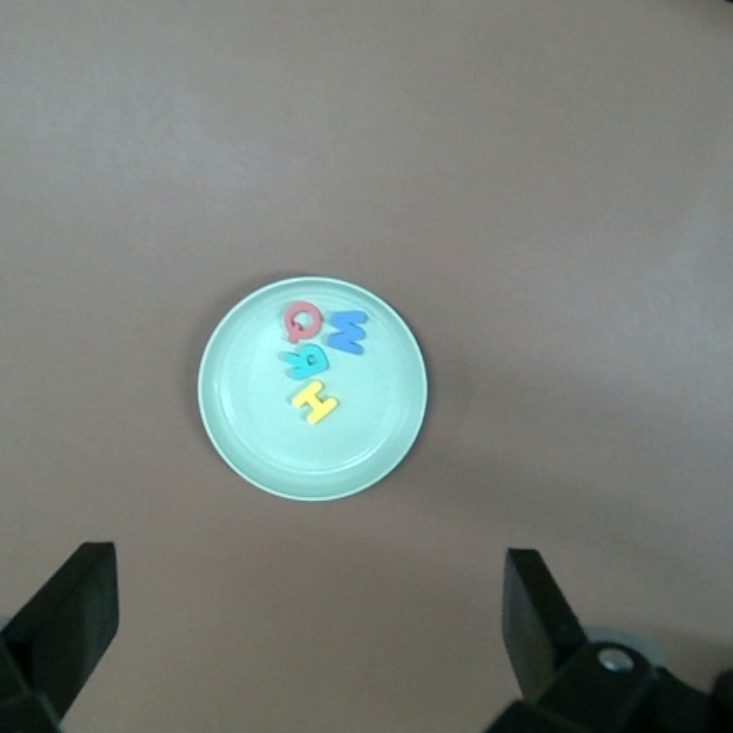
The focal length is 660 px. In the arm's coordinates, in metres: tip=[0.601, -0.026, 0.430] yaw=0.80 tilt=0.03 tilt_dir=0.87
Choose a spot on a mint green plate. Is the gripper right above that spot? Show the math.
Mint green plate: pixel (292, 453)
Spot straight below the gripper: (326, 361)
Offset right in the image ≈ -0.033 m
Offset up in the image ≈ -0.085 m
Image right, in the arm's axes = (cos(yaw), sin(yaw)) = (cos(0.80), sin(0.80)) = (0.697, 0.717)
Image up, in the arm's axes = (-sin(yaw), cos(yaw)) = (-0.717, 0.697)
Move = offset right × image right + offset up × image up = -0.033 × (0.697, 0.717) + (-0.085) × (-0.717, 0.697) = (0.038, -0.083) m
Goal = tip + move = (0.601, -0.026) + (0.038, -0.083) = (0.639, -0.109) m
Distance to move = √(0.038² + (-0.083)²) = 0.091 m
Lined up (within 0.02 m)? 0.091 ≥ 0.02, so no
